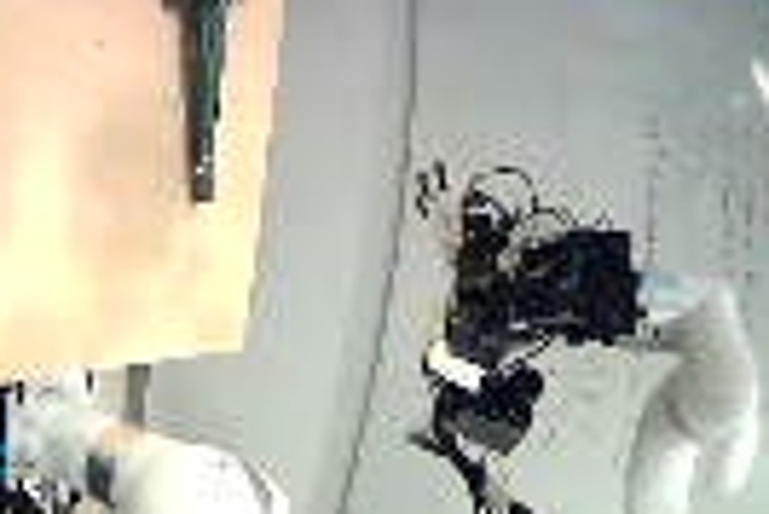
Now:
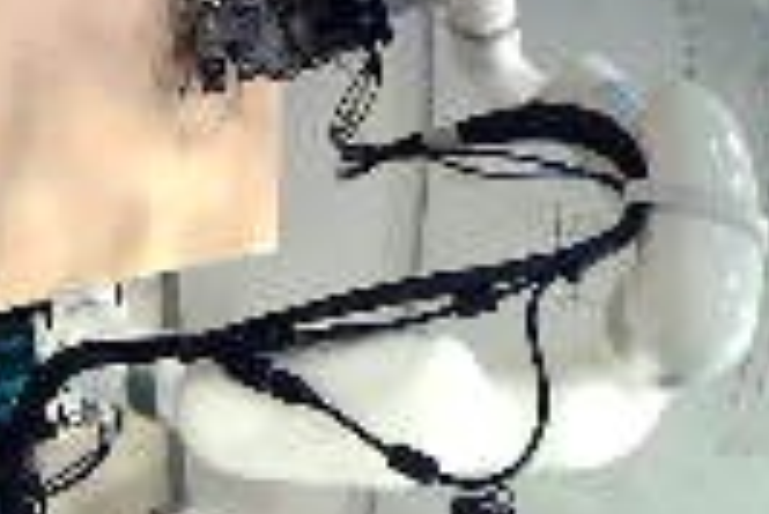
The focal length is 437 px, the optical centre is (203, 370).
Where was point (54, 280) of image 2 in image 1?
[29, 362]
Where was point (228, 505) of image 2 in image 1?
out of view
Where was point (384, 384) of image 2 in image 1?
moved
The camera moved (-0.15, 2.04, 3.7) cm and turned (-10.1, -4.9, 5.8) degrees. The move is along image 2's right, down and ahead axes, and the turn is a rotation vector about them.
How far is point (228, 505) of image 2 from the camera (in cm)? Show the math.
Match in image 1: out of view, so can't triangulate
Depth ≈ 173.4 cm
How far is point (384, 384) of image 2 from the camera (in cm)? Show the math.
Match in image 1: it moved, so can't triangulate
Depth ≈ 21.4 cm
